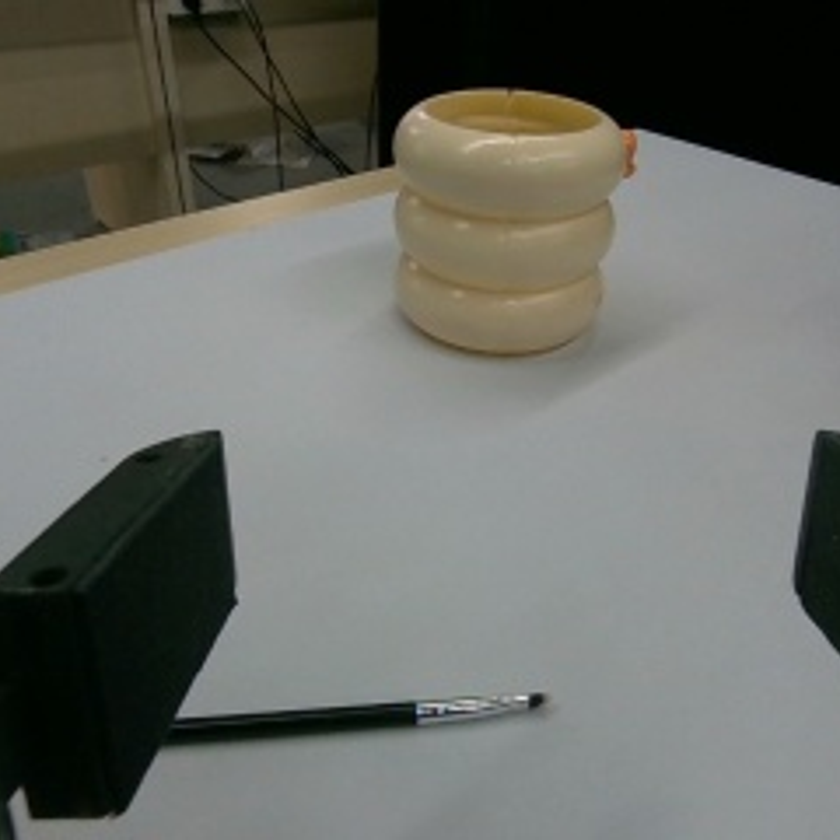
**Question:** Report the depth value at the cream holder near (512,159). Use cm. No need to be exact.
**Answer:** 30 cm

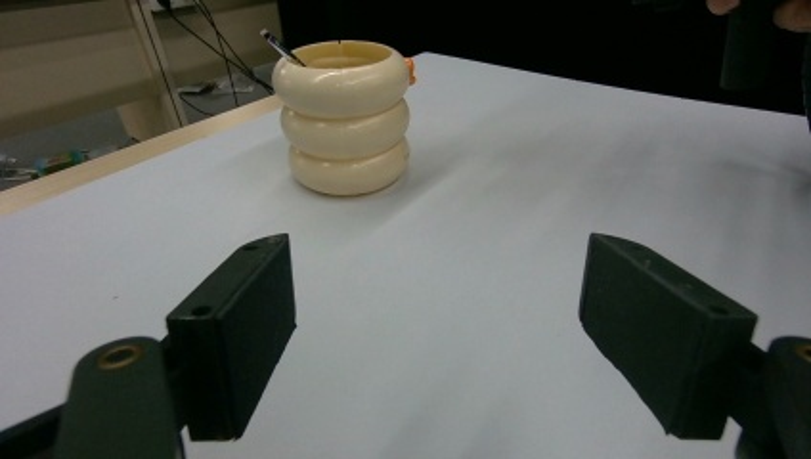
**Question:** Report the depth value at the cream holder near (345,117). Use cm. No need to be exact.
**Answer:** 29 cm

